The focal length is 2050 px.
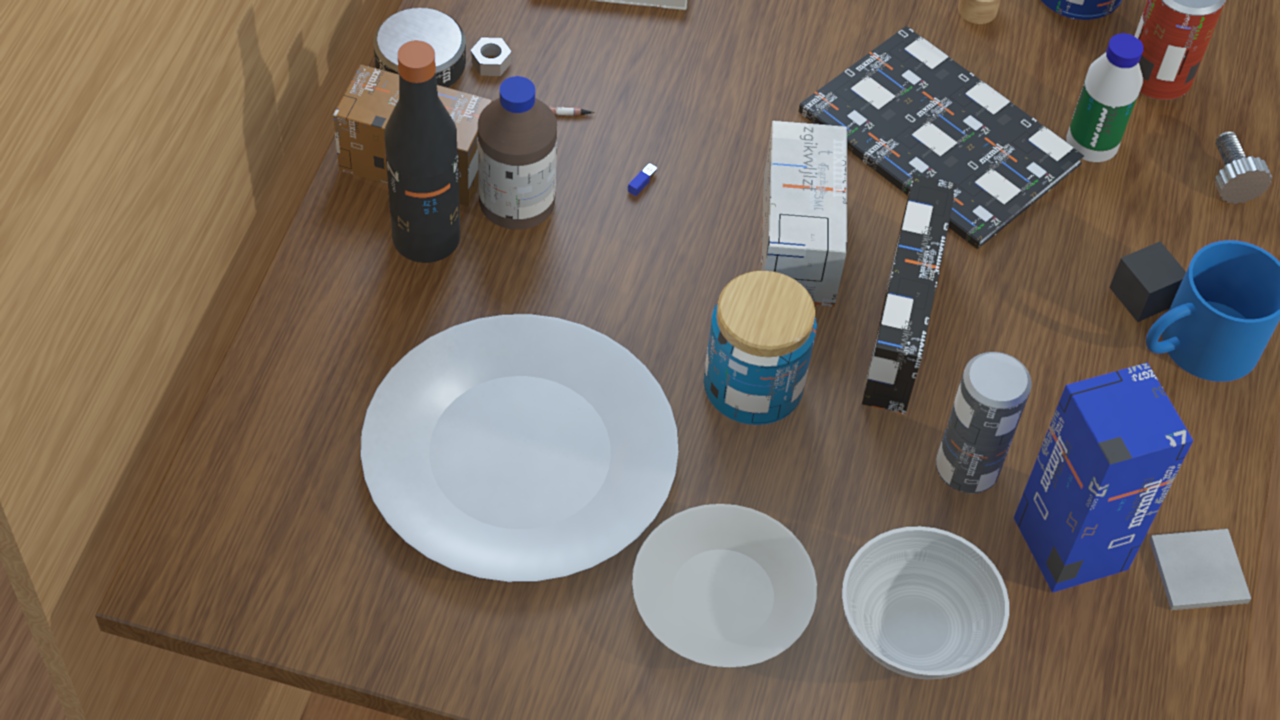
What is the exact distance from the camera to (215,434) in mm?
1676

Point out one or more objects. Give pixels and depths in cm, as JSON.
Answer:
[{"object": "plate", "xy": [519, 447], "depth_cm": 167.9}, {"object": "box", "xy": [909, 295], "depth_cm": 168.7}]

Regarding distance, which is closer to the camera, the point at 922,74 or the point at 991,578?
the point at 991,578

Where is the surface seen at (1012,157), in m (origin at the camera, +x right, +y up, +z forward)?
(0.342, 0.186, 1.878)

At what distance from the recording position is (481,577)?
1.594 metres

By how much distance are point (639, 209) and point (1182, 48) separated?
0.523m

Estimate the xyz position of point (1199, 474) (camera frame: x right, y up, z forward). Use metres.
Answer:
(0.465, -0.095, 1.703)

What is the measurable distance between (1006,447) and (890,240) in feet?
0.896

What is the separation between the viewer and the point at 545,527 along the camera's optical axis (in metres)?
1.637

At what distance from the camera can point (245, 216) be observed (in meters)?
1.801

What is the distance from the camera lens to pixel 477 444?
1679mm

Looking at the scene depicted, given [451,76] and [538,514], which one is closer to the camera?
[538,514]

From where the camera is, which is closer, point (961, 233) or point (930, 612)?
point (930, 612)

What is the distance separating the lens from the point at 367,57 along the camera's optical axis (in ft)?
6.698

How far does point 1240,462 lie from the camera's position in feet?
5.618

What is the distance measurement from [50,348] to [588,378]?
1.501 ft

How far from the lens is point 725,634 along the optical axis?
5.219ft

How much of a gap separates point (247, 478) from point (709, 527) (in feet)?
1.230
